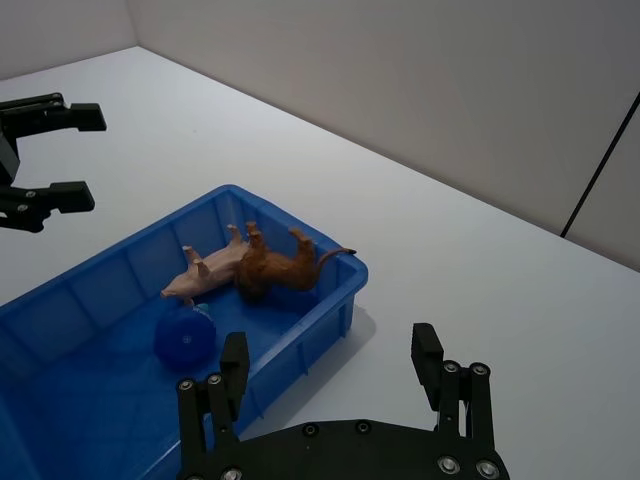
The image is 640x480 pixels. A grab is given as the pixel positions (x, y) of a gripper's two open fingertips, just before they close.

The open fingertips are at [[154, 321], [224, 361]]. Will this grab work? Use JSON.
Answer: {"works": true}

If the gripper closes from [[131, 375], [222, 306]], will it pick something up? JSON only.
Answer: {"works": true}

